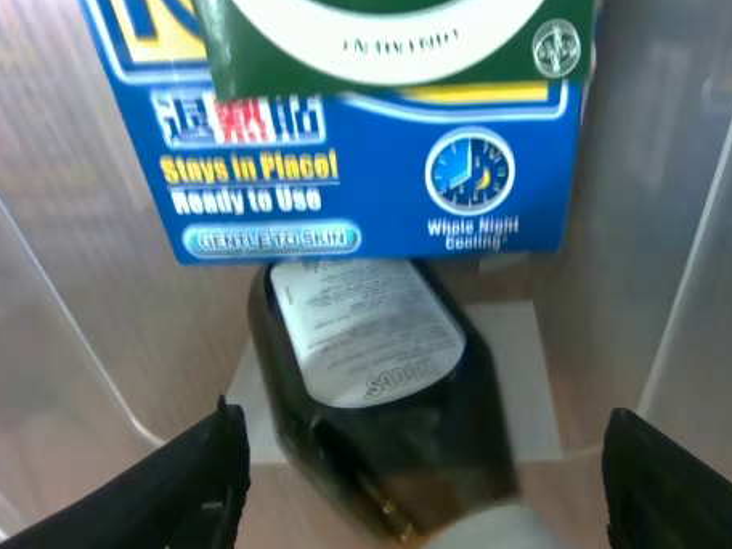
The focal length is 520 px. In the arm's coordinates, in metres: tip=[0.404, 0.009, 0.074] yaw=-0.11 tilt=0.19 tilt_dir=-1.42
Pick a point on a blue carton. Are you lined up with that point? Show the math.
Blue carton: at (421, 170)
Where the gripper would land: (416, 264)
Gap right in the picture: about 0.002 m
Gap up in the picture: about 0.029 m
Picture right, in the arm's axes = (cos(yaw), sin(yaw)) = (cos(-0.11), sin(-0.11)) = (0.994, -0.110)
Picture up, in the arm's axes = (-sin(yaw), cos(yaw)) = (0.110, 0.994)
Move = gap right * picture right + gap up * picture up = 0.002 * (0.994, -0.110) + 0.029 * (0.110, 0.994) = (0.005, 0.029) m
Goal = tip + move = (0.404, 0.009) + (0.005, 0.029) = (0.409, 0.038) m
Length of the move = sqrt(0.005^2 + 0.029^2) = 0.029 m
Lined up (within 0.02 m)? 0.029 >= 0.02, so no
